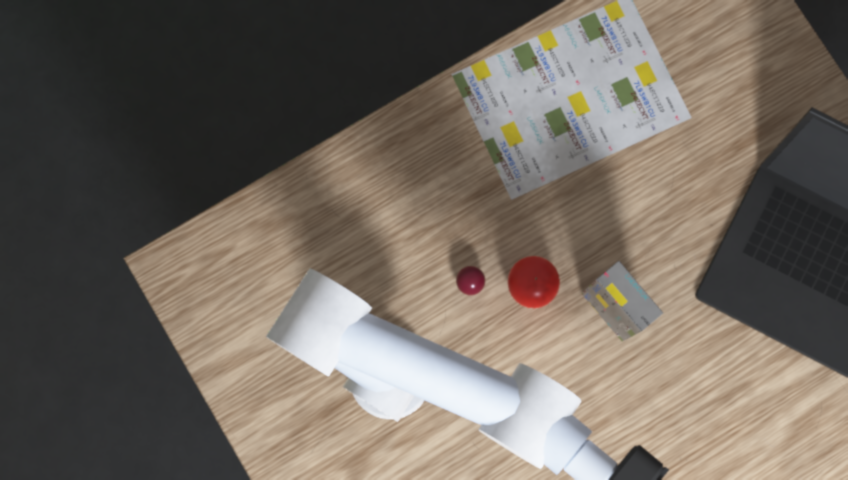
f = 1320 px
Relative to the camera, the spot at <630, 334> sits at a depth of 181 centimetres.
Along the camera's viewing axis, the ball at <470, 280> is 188 centimetres out.
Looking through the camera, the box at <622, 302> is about 174 centimetres away.
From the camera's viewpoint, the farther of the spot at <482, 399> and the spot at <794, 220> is the spot at <794, 220>.
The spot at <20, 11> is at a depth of 280 centimetres.
